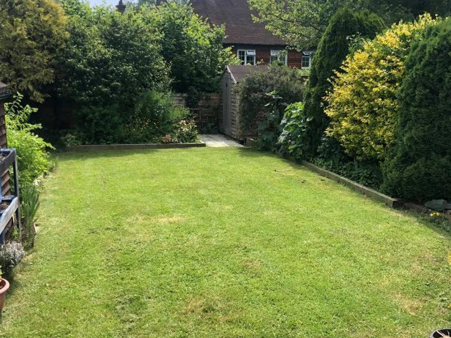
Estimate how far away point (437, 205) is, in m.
7.059
